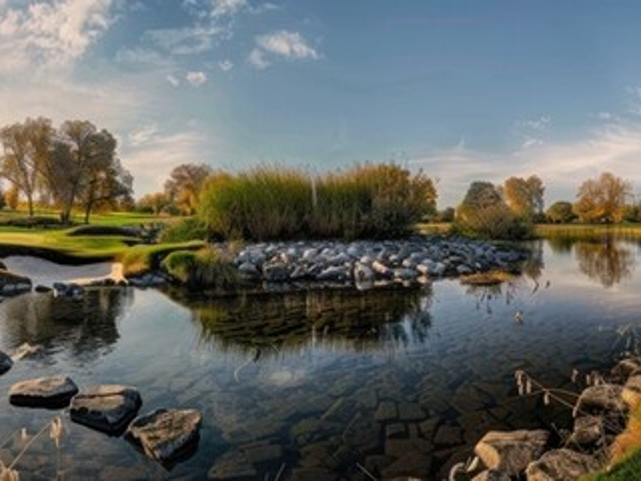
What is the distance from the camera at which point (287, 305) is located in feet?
70.7

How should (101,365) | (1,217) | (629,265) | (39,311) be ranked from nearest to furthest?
(101,365) < (39,311) < (629,265) < (1,217)

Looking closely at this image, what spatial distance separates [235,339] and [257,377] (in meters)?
3.54

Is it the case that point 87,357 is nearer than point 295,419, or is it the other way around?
point 295,419

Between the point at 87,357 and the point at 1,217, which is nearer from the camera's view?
the point at 87,357

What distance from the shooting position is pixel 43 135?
71.9m

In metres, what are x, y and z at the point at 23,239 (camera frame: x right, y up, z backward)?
(-14.12, 0.05, -35.70)

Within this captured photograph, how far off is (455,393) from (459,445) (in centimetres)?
232

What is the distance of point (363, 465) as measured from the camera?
8829mm

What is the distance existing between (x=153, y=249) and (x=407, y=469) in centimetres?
2293

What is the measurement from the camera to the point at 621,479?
7.25 meters

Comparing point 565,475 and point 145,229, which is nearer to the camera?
point 565,475

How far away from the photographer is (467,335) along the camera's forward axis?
16.8 meters

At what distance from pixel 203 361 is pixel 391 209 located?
87.4 ft

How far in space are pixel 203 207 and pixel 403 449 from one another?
29.5 meters

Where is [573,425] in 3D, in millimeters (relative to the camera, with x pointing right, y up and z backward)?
(2978, -2255, -10378)

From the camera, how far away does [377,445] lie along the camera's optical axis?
9.44 m

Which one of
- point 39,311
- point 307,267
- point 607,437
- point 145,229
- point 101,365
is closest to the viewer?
point 607,437

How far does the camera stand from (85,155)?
7311 cm

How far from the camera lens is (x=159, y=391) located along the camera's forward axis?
38.4ft

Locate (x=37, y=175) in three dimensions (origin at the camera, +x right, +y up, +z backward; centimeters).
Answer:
(-2758, 635, -7337)

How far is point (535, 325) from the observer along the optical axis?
18.1m

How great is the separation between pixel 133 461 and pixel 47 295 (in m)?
15.8
